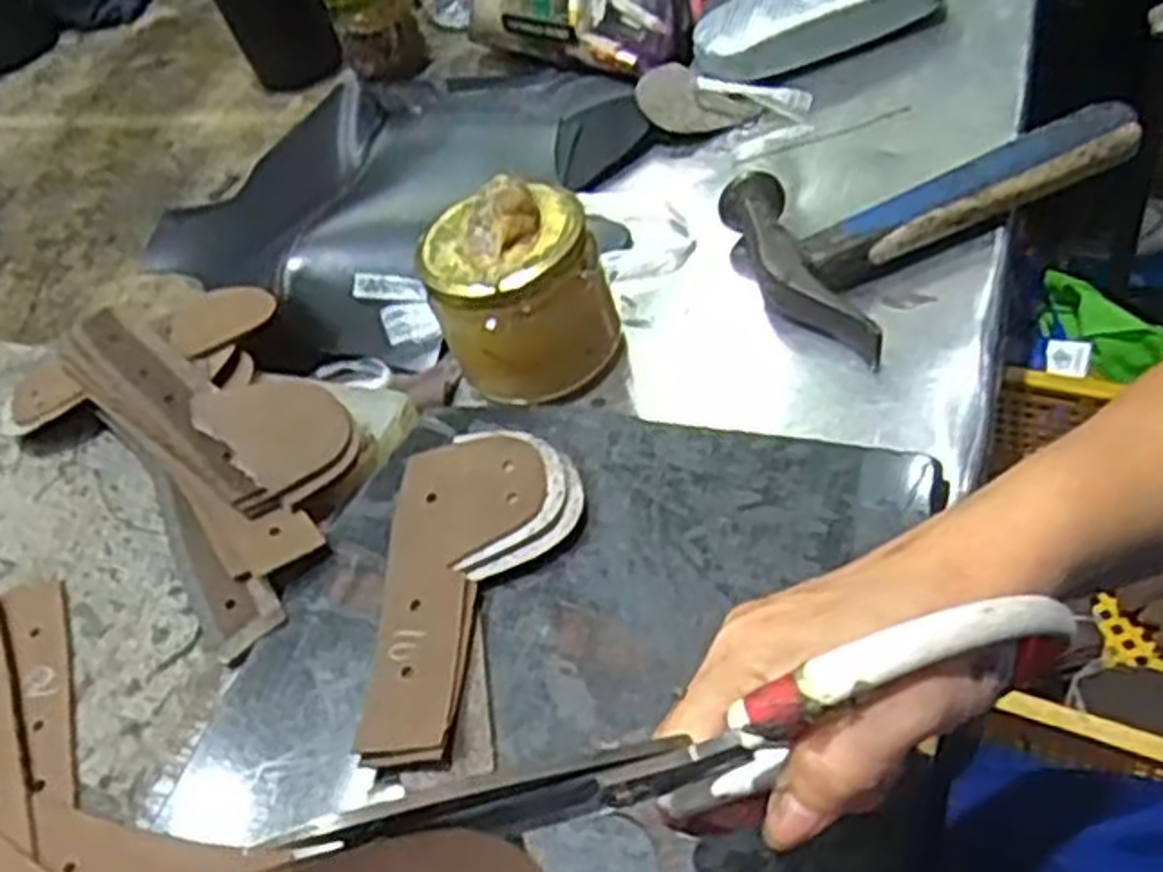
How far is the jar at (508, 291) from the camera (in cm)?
52.4
